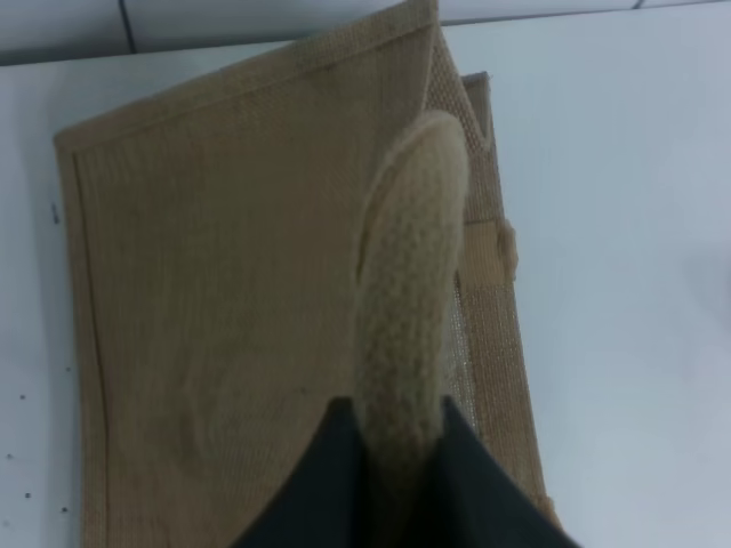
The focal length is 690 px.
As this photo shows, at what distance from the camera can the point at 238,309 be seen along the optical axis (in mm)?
401

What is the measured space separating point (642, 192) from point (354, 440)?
0.450 metres

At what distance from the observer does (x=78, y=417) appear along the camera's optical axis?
0.440 metres

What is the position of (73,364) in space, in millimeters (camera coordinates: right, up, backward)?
(-190, -54, -444)

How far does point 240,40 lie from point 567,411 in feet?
1.131

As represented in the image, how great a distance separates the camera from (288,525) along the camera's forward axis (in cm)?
8.2

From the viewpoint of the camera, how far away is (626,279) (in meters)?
0.485

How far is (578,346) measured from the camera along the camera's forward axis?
0.468m

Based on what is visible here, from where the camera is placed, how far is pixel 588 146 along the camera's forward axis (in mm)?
497

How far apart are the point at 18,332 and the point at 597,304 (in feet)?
1.245

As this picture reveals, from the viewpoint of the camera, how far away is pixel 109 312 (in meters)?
0.431

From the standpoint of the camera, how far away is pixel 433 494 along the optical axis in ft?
0.317

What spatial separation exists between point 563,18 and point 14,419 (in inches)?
18.32

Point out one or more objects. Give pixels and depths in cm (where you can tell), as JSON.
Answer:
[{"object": "handle", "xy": [411, 262]}, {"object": "bag", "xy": [216, 274], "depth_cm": 40.8}]

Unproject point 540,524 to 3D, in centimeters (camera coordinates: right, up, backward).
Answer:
(2.0, -2.9, -8.2)
